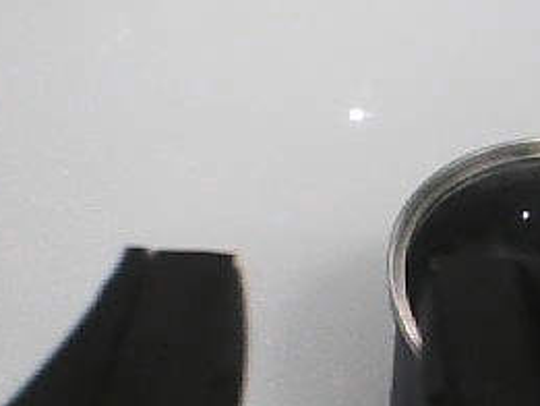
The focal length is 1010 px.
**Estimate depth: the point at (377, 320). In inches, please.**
18.8

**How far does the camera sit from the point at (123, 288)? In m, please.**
0.106

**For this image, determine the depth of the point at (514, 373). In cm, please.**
9.8

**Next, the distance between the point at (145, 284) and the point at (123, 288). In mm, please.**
2

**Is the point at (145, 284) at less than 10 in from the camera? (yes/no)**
yes

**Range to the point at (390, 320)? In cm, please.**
47.7

